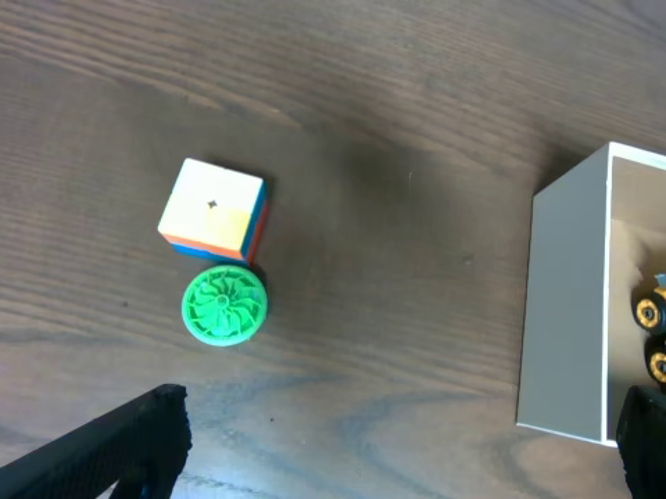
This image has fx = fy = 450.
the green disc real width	51 millimetres
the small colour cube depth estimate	275 millimetres
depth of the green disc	285 millimetres
